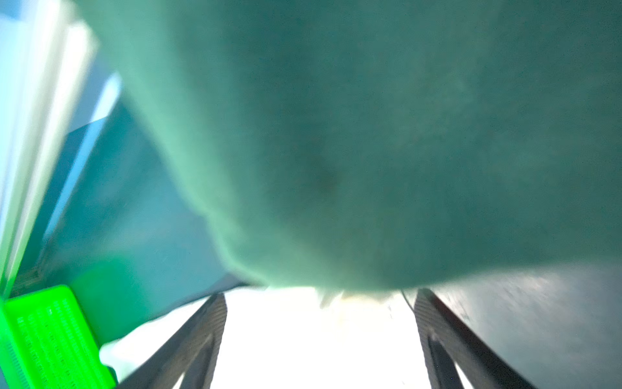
Please compare the spot at (233, 375) and the spot at (489, 287) and say which is nearer to the camera. spot at (489, 287)
Please report the distance between the lens and the spot at (206, 369). I need it in meters. Just the number. 0.081
What distance is the spot at (207, 279) from the camera at? I need it in meters. Just the number. 0.277
From the camera, how far is the spot at (179, 311)? I need it in meters. Just the number. 0.314
Say the depth of the spot at (91, 354). I need it in meters. Just the number. 0.468
What is the distance between the camera and the spot at (113, 370)? I need it in meters. Just the number. 0.478
